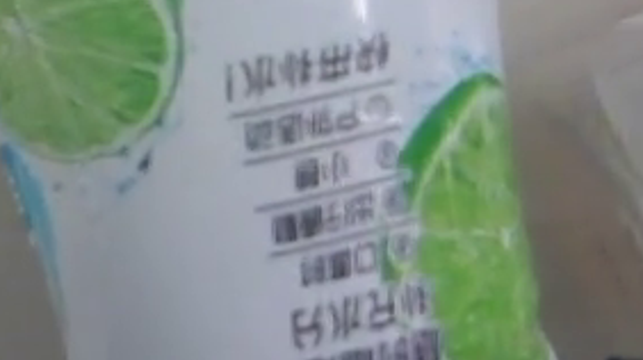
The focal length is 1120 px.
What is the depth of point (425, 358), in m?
0.114
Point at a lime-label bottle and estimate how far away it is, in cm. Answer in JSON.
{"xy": [256, 213], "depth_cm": 11.1}
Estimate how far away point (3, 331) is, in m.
0.180
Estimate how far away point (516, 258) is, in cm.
12.6
